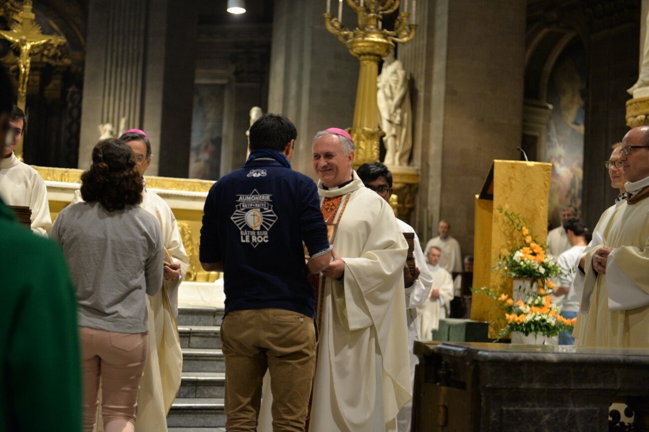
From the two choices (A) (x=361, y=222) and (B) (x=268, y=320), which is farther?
(A) (x=361, y=222)

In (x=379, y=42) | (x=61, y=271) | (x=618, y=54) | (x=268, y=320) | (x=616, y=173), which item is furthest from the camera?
(x=618, y=54)

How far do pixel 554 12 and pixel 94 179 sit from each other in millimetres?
19285

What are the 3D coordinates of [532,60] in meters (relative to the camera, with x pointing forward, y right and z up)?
(23.41, 5.25, 3.92)

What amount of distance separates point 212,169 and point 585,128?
12.2 m

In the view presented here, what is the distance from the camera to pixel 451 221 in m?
15.1

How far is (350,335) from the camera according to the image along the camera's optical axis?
14.2 feet

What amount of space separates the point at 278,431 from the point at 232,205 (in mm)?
893

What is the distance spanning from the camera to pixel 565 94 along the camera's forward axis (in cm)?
2456

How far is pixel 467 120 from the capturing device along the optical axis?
50.2ft

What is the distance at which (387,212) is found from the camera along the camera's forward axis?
14.7ft

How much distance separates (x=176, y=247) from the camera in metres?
4.92

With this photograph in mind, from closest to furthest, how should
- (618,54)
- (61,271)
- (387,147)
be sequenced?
(61,271) → (387,147) → (618,54)

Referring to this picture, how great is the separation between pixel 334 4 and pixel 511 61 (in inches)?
164

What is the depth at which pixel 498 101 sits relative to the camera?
1558 cm

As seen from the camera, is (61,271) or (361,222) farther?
(361,222)

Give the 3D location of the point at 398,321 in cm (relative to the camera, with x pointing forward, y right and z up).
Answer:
(462, 37, -53)

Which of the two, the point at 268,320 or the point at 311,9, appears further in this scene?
the point at 311,9

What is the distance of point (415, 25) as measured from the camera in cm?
1200

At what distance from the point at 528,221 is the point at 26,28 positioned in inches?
222

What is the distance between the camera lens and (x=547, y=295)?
7.84 metres

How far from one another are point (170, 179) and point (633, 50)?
1406cm

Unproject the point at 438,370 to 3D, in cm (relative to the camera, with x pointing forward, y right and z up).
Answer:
(351, 43, -58)
